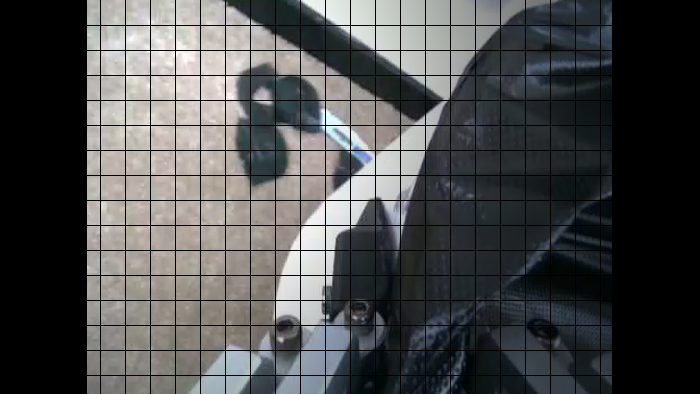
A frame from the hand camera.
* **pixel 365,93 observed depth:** 0.553 m.
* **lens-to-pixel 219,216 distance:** 0.388 m.
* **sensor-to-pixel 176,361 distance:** 0.330 m.
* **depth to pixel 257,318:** 0.380 m.
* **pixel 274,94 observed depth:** 0.465 m.
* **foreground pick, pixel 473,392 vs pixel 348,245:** Pixel 473,392.
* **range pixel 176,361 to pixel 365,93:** 0.369 m.
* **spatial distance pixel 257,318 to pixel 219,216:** 0.091 m.
